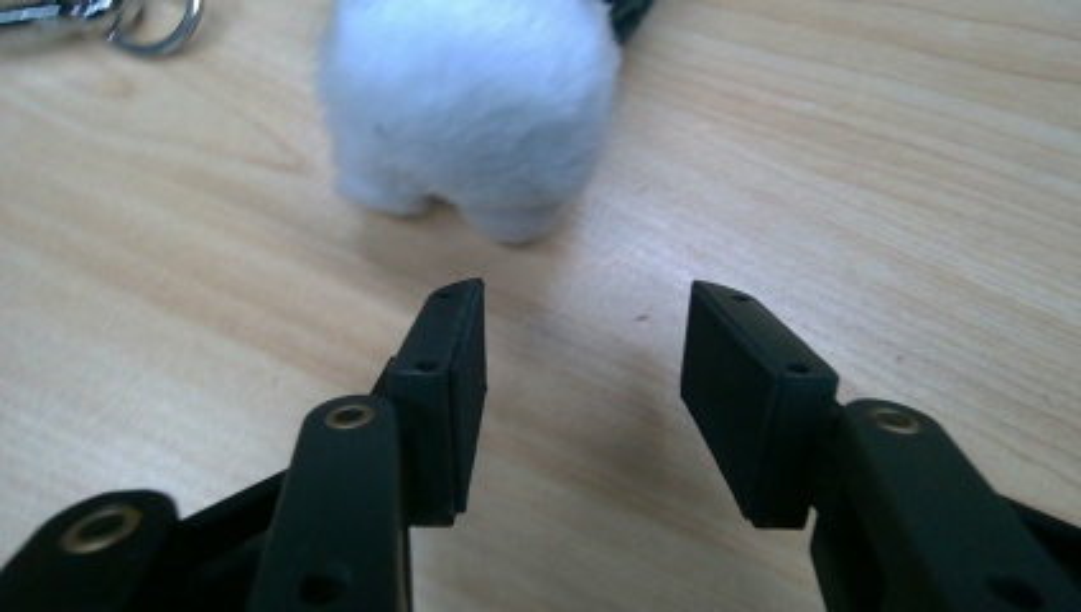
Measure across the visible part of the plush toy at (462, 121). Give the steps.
True span ≈ 4.9 cm
Edge pixels: (327, 121), (608, 121)
Span in the image = 608 − 327 = 281 px
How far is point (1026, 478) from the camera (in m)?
0.12
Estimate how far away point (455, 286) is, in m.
0.09
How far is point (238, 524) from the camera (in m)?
0.06
